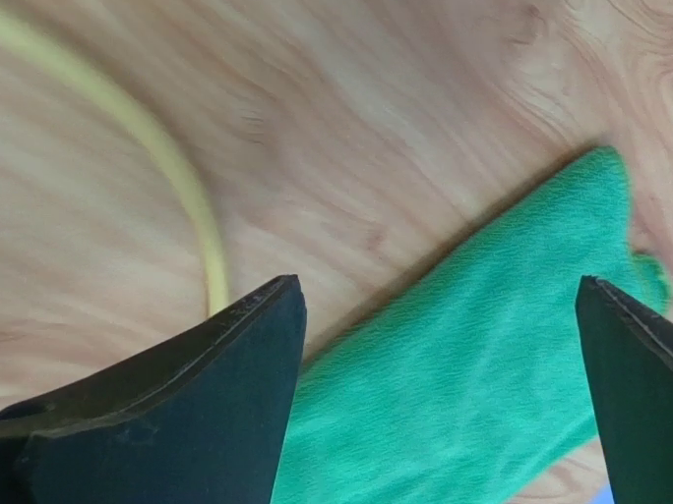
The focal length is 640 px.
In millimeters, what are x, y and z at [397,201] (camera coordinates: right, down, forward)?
(19, -15, 186)

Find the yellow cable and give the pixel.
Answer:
(119, 107)

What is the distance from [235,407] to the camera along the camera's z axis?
107 mm

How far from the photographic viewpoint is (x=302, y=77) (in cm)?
15.1

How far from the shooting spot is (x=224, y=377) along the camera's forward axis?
0.102 m

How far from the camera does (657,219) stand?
9.84 inches

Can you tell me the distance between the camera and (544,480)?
35.6 cm

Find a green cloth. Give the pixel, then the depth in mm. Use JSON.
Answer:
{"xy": [473, 364], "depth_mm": 232}

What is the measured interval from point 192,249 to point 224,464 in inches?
2.98

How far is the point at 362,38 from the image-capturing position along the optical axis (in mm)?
150

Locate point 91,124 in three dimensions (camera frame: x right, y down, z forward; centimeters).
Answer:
(-5.0, -2.7, 14.0)

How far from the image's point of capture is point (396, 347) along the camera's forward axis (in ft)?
0.696

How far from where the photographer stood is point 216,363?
99mm

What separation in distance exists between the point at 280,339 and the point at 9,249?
0.063m

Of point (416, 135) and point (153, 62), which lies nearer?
point (153, 62)

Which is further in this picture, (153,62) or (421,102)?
(421,102)

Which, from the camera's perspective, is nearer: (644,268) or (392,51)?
(392,51)

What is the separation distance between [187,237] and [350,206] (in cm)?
4.4

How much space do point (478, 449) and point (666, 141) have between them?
0.148 meters
